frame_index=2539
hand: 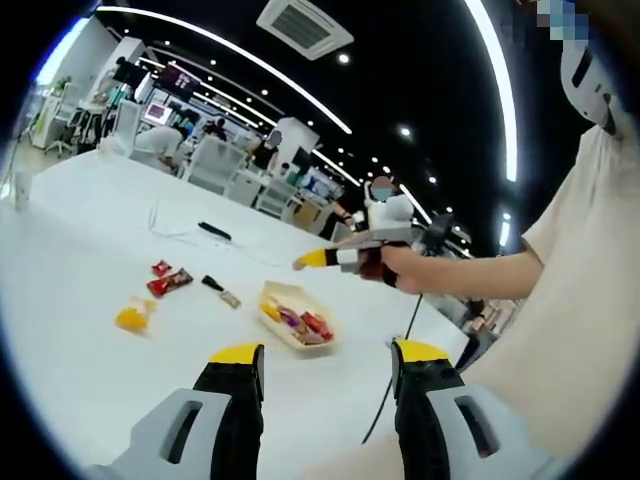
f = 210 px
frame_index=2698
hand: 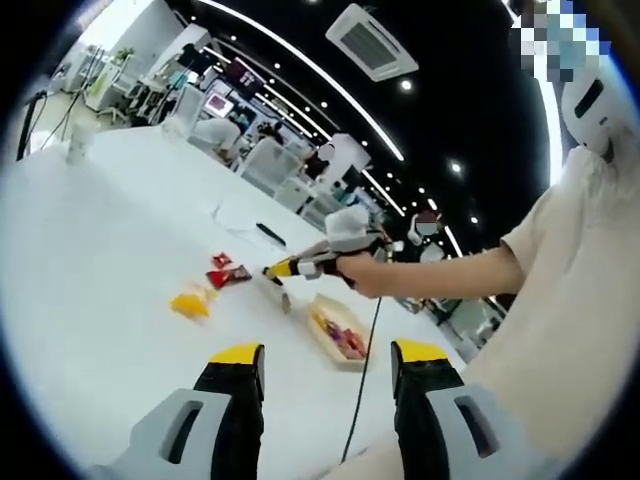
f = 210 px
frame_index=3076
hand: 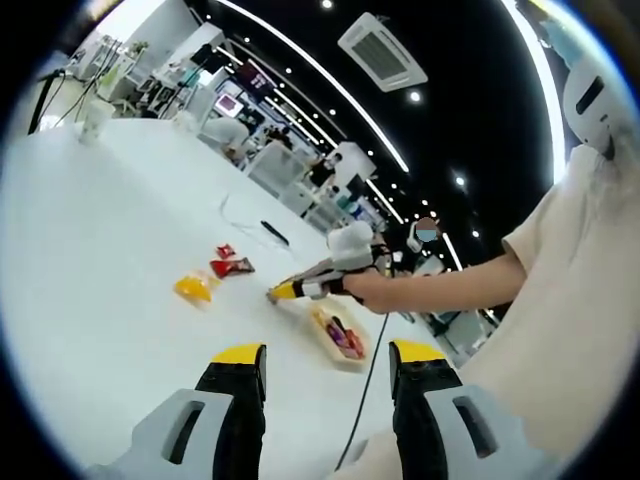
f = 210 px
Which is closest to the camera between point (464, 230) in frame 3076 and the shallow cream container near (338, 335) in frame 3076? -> The shallow cream container near (338, 335) in frame 3076
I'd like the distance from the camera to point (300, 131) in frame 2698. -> 517.1 centimeters
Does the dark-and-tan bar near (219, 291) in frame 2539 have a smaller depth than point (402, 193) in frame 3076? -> Yes
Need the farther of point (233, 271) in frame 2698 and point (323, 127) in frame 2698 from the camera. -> Point (323, 127) in frame 2698
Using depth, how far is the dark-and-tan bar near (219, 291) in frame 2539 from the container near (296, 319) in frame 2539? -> 17.0 centimeters
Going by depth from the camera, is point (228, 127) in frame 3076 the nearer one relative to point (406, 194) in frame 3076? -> Yes
